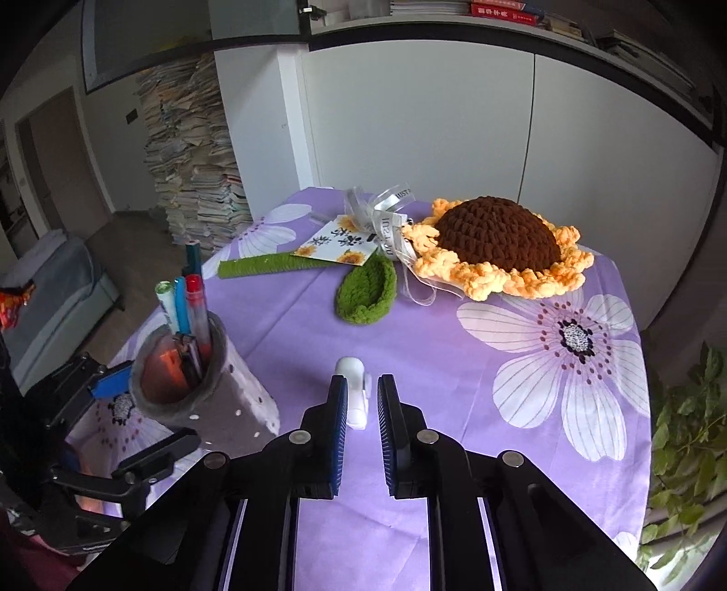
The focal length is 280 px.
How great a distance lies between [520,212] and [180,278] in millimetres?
283

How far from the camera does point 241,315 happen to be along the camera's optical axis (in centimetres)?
28.4

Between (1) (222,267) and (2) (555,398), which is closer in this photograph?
(2) (555,398)

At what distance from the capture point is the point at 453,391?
0.21 m

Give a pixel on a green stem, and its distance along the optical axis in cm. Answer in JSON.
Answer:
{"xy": [259, 266], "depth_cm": 31.7}

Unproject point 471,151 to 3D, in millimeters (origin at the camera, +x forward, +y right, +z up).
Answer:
(497, 235, 340)

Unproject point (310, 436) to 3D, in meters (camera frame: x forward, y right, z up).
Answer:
(0.079, -0.016, -0.038)

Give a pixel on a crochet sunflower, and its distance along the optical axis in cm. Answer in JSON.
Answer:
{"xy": [495, 246], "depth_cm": 22.5}

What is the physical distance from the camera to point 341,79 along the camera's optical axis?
1.580ft

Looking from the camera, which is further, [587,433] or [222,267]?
[222,267]

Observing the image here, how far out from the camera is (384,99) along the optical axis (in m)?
0.49

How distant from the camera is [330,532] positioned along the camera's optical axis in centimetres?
14.2

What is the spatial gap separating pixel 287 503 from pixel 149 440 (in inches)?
9.20

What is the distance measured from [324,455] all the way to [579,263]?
0.28 metres

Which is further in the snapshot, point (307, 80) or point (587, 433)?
point (307, 80)

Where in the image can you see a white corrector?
(355, 391)

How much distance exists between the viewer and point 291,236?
38.9 centimetres

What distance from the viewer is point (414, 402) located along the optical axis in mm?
208

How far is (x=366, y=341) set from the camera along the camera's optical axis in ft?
0.82

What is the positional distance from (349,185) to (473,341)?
59.6 cm

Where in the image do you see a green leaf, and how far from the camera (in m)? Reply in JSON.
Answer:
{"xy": [366, 296], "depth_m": 0.267}
